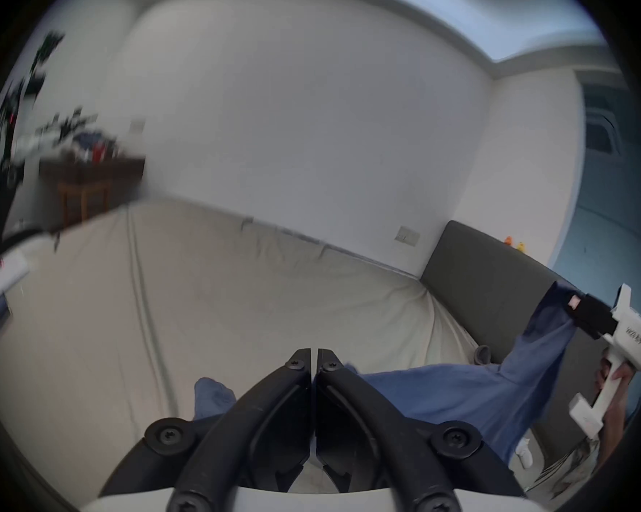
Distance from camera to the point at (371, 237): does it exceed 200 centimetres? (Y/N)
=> N
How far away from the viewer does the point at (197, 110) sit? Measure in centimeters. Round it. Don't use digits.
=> ninety-six centimetres
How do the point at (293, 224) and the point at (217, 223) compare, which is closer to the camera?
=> the point at (217, 223)
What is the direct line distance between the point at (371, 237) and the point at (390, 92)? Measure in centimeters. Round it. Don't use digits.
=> ninety-nine centimetres
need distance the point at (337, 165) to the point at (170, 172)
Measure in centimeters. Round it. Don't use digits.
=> one hundred fourteen centimetres
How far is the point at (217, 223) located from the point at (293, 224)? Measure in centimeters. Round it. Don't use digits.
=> forty-seven centimetres
